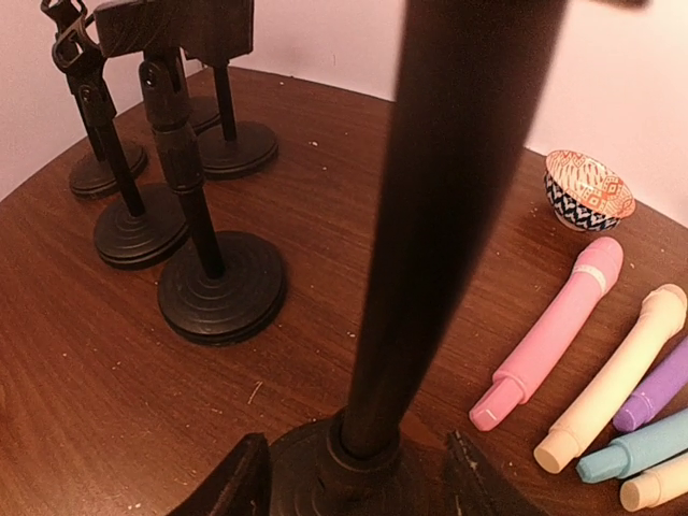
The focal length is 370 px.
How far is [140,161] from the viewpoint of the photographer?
39.3cm

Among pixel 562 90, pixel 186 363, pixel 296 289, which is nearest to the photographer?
pixel 186 363

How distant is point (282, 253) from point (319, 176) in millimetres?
116

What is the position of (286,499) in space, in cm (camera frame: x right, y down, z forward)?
(-3.5, 13.7, 17.3)

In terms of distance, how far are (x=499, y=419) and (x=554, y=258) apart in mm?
196

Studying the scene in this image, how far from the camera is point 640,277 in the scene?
32.1cm

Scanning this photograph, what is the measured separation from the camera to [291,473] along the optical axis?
183 millimetres

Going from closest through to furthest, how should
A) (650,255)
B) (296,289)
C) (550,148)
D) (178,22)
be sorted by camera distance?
(178,22) → (296,289) → (650,255) → (550,148)

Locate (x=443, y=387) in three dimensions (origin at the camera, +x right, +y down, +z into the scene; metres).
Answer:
(0.067, 0.094, 0.244)

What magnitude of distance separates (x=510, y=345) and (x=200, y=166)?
26.0 cm

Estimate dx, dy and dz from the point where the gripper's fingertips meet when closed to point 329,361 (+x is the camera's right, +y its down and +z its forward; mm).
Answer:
(-16, 21, 163)

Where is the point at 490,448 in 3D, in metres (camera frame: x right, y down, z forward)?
(0.097, 0.132, 0.213)

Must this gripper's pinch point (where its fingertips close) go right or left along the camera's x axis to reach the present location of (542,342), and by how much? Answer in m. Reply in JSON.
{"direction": "right", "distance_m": 0.140}

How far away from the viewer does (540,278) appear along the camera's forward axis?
0.314 meters

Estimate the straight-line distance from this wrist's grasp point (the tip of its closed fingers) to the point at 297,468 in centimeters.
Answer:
12.0

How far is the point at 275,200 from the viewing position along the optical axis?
14.42 inches

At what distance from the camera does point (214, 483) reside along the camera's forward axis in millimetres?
65

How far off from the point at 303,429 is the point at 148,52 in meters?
0.228

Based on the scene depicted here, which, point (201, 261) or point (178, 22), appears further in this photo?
point (201, 261)

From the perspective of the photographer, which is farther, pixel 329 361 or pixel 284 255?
pixel 284 255

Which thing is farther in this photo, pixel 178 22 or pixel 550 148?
pixel 550 148

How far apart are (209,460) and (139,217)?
23.4cm

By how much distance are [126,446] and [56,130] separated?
20.93 inches

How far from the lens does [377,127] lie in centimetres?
47.7

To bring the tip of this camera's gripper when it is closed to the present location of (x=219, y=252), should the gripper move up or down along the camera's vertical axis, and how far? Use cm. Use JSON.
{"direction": "up", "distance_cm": 5.7}

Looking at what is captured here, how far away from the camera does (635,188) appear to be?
0.441 metres

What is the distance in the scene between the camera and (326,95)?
1.771 feet
